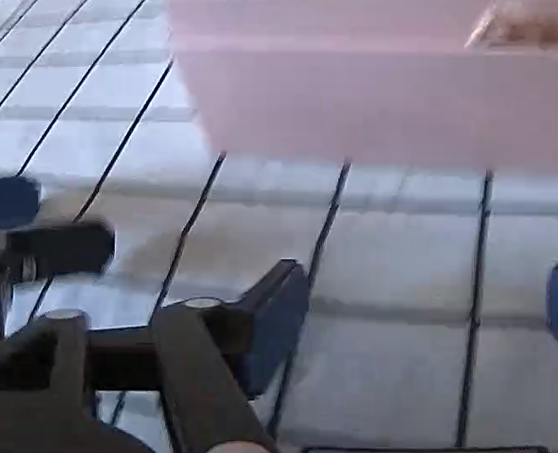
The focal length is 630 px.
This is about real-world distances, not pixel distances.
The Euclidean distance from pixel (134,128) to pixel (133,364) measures 173 mm.
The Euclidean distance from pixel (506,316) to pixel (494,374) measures 17 mm.
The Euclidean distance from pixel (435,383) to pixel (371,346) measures 20 mm.
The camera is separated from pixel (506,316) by 158 mm.
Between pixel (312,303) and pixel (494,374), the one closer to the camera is pixel (494,374).
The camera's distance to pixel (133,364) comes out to 92 mm.
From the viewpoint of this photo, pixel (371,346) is 165 mm away.
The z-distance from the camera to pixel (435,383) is 153 mm.
